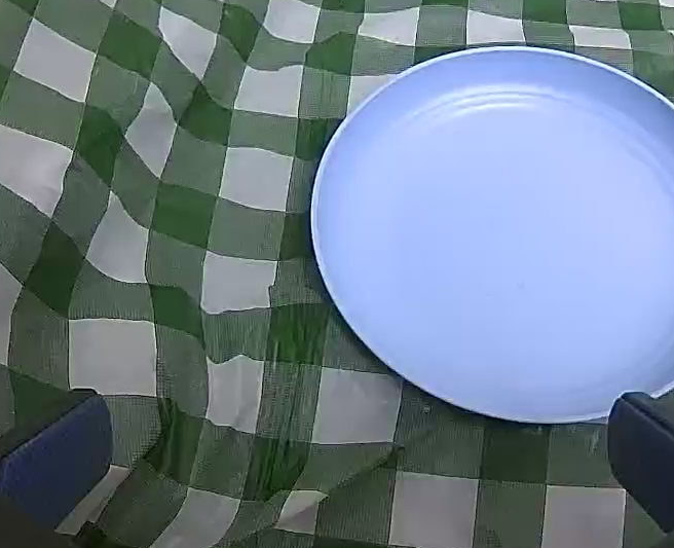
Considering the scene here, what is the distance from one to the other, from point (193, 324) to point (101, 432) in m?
0.177

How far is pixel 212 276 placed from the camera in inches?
13.23

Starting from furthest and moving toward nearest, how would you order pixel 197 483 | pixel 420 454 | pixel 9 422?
pixel 420 454 → pixel 197 483 → pixel 9 422

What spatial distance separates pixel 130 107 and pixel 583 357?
22.2 centimetres

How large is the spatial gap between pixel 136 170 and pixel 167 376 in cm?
9.7

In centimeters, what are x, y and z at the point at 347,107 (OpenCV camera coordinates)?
(0.5, -8.7, 39.2)

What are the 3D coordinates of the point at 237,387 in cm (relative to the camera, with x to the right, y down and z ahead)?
(-4.0, 4.6, 30.7)

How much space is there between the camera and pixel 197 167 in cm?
35.4

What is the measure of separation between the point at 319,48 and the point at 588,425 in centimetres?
24.2

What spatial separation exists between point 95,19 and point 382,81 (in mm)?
158

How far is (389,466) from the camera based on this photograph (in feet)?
0.987

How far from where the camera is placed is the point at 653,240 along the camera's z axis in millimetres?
338

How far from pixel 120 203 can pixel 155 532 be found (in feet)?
0.440

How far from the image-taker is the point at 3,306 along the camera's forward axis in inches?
9.40

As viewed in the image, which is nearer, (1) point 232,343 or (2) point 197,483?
(2) point 197,483

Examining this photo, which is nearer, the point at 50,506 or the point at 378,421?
the point at 50,506

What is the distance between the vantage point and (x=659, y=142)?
1.168 ft

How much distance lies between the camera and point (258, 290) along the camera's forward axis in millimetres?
334

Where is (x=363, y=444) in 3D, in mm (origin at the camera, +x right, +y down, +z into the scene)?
(10, 68, 300)

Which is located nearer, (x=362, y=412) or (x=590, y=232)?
(x=362, y=412)

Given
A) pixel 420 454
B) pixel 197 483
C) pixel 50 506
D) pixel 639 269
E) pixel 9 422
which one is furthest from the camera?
pixel 639 269

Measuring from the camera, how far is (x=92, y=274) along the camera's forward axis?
29.0cm

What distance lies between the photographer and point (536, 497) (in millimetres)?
294
